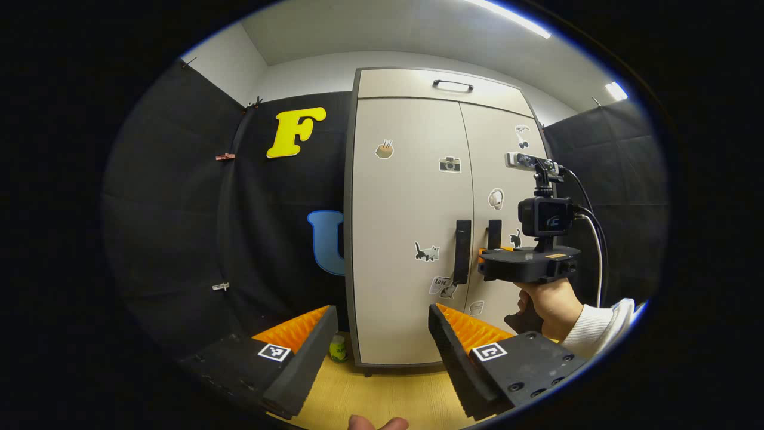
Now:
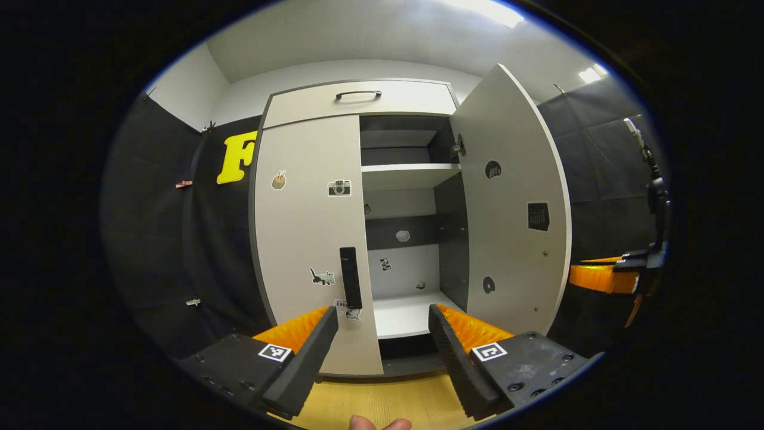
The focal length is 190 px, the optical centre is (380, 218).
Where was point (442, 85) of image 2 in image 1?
[516, 89]
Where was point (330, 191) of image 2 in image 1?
[442, 166]
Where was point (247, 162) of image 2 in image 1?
[304, 137]
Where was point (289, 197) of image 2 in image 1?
[395, 167]
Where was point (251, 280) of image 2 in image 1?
[297, 262]
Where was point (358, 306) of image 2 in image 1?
[462, 281]
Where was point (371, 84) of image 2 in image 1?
[458, 77]
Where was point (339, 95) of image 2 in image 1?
[436, 82]
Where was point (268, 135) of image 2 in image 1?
[366, 105]
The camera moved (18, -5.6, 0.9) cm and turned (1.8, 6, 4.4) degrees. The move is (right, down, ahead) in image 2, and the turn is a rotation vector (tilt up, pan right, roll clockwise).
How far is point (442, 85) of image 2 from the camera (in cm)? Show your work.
Match in image 1: (516, 89)
Lens distortion: too large to triangulate
Estimated depth ≈ 39.7 cm
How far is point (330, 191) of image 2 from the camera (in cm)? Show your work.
Match in image 1: (442, 166)
Lens distortion: too large to triangulate
Estimated depth ≈ 37.8 cm
